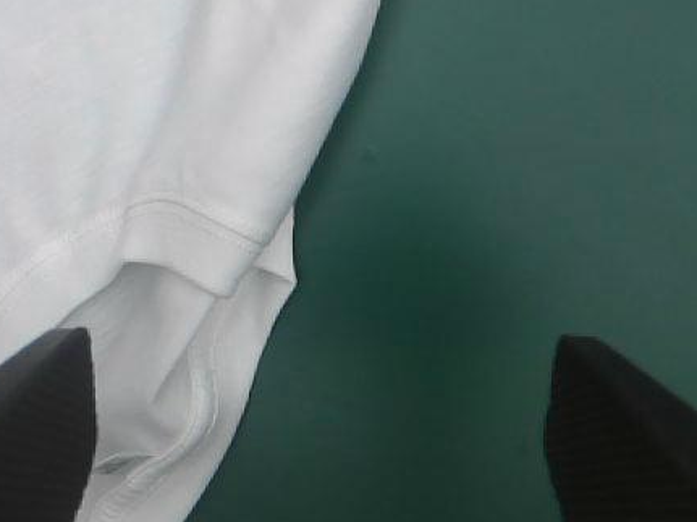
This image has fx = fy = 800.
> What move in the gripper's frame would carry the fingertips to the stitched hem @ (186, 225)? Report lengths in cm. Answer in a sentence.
It's 4.4 centimeters to the left, 3.4 centimeters down and 13.8 centimeters forward.
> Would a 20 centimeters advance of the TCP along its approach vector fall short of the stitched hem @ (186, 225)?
No.
